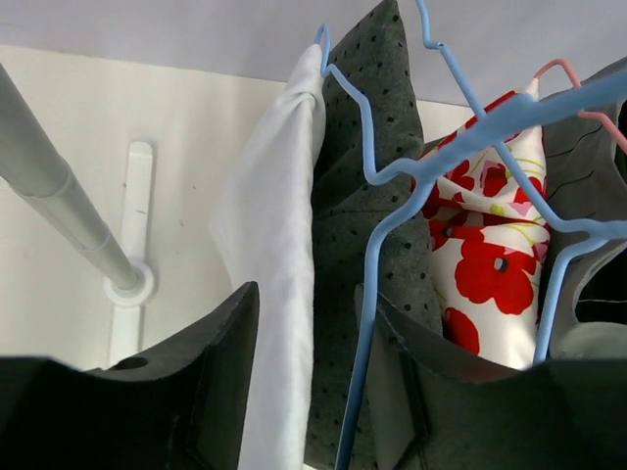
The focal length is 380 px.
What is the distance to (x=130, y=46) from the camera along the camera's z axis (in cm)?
50.7

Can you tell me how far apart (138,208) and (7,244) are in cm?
14.9

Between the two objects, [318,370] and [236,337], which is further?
[318,370]

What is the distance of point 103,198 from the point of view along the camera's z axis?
0.480 meters

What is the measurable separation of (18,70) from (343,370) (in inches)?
21.80

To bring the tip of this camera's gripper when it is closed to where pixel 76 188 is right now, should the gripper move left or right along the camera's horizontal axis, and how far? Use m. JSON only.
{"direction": "left", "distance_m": 0.100}

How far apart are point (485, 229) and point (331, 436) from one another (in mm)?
192

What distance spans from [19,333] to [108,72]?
0.352 m

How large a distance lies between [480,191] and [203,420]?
29.6 centimetres

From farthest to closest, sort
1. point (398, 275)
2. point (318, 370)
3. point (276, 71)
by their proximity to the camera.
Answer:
point (276, 71) → point (318, 370) → point (398, 275)

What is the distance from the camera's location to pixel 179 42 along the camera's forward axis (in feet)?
1.662

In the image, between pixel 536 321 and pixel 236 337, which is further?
pixel 536 321

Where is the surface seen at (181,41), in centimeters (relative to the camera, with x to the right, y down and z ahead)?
(-17.8, -26.3, 50.5)

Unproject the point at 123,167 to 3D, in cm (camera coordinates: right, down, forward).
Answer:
(-25.0, -9.2, 49.6)

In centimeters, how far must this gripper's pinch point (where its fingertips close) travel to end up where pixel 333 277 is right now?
13.4

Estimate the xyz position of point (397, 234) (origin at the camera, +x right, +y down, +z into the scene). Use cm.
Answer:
(5.2, -0.3, 24.1)

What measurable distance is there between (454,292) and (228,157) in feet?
1.248

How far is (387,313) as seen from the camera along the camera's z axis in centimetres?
10.5

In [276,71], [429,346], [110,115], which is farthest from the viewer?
[276,71]

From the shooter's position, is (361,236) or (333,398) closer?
(361,236)

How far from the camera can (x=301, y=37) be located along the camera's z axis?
0.511 meters

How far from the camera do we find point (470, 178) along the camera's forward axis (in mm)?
320

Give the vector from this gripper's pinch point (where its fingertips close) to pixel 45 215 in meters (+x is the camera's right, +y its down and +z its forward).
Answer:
(-0.116, -0.029, 0.016)

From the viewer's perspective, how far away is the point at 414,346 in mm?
83

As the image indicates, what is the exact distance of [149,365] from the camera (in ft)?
0.220

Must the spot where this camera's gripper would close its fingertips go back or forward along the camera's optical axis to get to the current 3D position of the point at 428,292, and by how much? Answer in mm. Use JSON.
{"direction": "forward", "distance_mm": 96}

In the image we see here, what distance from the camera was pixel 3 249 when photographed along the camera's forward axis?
437 mm
